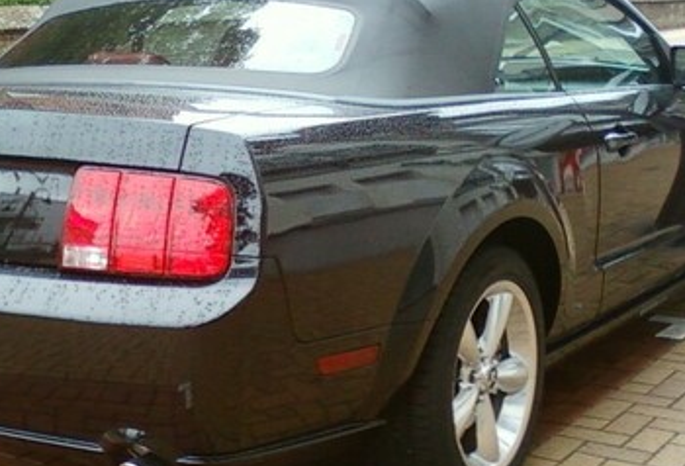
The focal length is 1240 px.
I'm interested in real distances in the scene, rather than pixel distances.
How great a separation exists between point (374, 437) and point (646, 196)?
1.78 metres

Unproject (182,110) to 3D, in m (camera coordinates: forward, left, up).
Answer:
(3.08, 0.40, 0.30)

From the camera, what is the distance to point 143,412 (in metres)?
2.82

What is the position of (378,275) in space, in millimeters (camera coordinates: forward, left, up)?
(3136, -90, -106)

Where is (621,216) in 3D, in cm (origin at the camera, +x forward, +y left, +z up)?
(449, -98, 6)

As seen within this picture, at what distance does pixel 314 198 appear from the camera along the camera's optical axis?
2.97 metres

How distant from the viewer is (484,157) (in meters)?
3.59

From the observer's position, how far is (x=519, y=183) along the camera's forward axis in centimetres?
370

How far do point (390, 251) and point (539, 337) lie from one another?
94 cm

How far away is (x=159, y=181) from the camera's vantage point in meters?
2.83

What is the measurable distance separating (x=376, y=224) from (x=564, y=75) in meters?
1.52

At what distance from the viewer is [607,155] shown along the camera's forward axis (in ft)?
14.2

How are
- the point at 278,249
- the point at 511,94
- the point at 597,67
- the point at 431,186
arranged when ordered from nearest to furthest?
the point at 278,249 → the point at 431,186 → the point at 511,94 → the point at 597,67

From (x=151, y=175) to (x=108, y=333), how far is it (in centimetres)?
38

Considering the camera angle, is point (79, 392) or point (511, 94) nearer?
point (79, 392)

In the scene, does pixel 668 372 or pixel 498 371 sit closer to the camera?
pixel 498 371

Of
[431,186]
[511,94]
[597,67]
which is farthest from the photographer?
[597,67]

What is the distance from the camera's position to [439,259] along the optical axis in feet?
10.9

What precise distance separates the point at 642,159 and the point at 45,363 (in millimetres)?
2558

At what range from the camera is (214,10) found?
4.07 m

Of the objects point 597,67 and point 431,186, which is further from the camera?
point 597,67

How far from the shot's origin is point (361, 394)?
3148 mm

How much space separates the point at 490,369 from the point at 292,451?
2.90 feet
